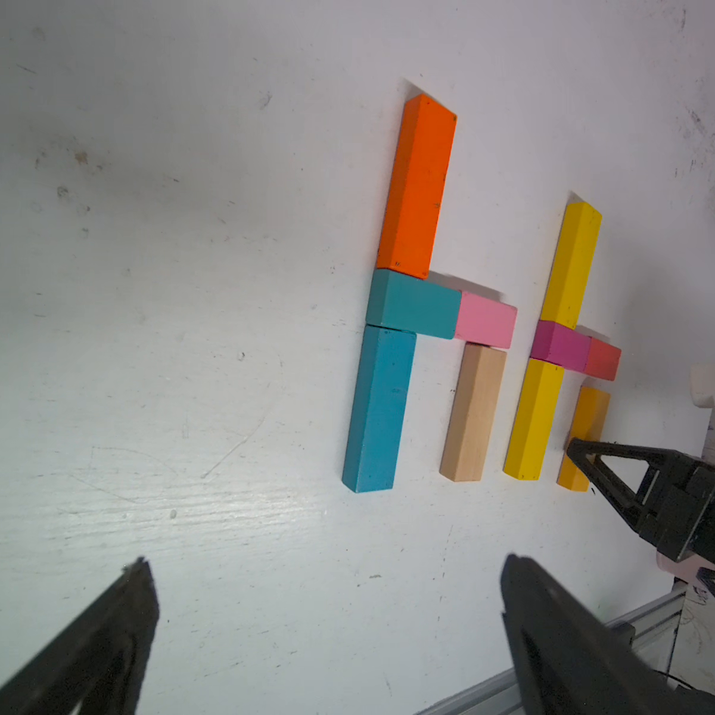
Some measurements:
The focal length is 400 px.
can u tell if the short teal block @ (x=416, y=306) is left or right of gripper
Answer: right
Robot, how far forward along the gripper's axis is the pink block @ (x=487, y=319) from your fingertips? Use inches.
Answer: 7.3 inches
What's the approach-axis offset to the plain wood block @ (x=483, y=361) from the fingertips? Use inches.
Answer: 7.0 inches
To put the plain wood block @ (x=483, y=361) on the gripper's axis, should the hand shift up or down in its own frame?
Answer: down
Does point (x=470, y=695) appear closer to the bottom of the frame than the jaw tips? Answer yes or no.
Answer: yes
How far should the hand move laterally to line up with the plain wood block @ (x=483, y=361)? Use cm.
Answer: right 10.0 centimeters
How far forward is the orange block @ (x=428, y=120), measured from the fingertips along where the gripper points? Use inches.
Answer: 7.3 inches
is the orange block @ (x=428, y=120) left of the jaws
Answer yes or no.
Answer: no
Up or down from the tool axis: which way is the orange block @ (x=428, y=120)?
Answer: up
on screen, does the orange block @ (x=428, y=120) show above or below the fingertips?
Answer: above
